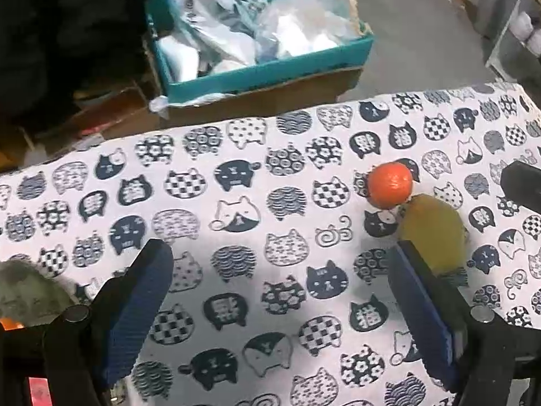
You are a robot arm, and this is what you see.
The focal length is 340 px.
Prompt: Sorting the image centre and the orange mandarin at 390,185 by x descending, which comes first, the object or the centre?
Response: the object

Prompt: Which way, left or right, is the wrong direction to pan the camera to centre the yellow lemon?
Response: left

